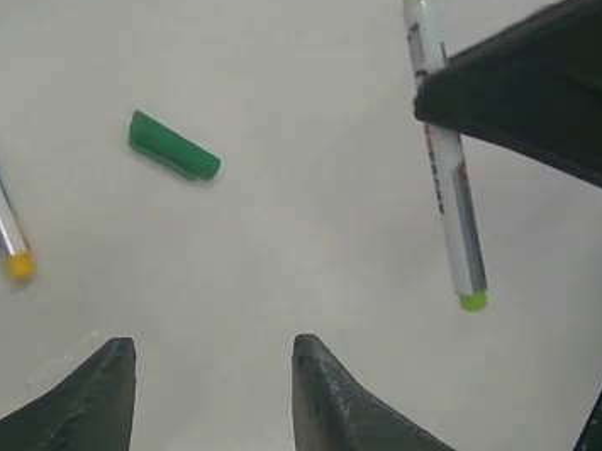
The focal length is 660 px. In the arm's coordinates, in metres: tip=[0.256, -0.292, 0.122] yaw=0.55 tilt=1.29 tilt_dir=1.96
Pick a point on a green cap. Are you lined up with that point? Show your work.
Green cap: at (151, 139)
Going straight down, the gripper lands at: (75, 415)
Error right in the picture ~ 0.015 m
Error up in the picture ~ 0.110 m
Picture right, in the arm's axes = (cos(yaw), sin(yaw)) = (cos(0.55), sin(0.55)) = (0.853, 0.523)
Picture up, in the arm's axes = (-sin(yaw), cos(yaw)) = (-0.523, 0.853)
Move = error right * picture right + error up * picture up = 0.015 * (0.853, 0.523) + 0.110 * (-0.523, 0.853) = (-0.045, 0.102) m
Target = tip + move = (0.256, -0.292) + (-0.045, 0.102) = (0.211, -0.190) m
Distance to move = sqrt((-0.045)**2 + 0.102**2) = 0.111 m
Lined up (within 0.02 m)? 0.111 >= 0.02, so no
